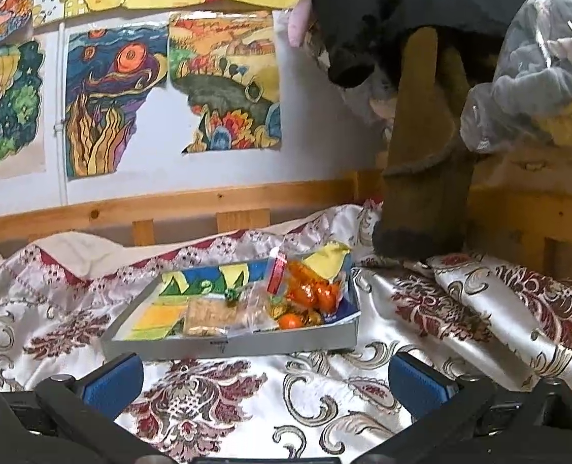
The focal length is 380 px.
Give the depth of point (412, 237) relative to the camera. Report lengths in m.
0.517 meters.
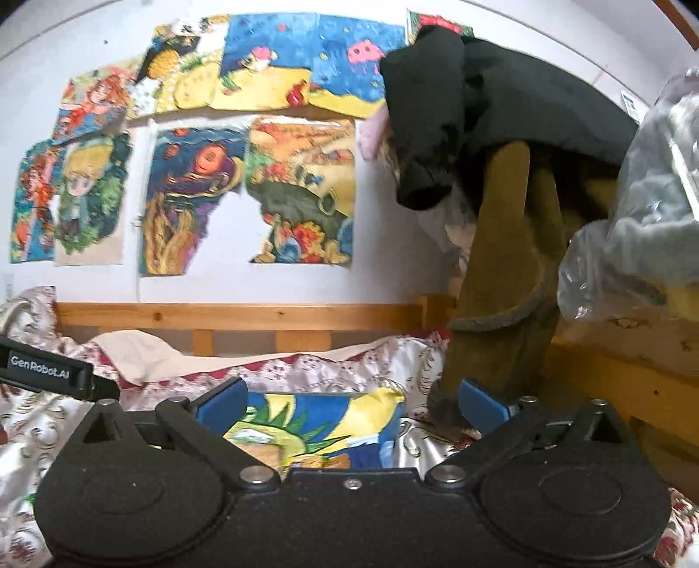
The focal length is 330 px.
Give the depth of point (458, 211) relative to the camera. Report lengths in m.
0.493 meters.
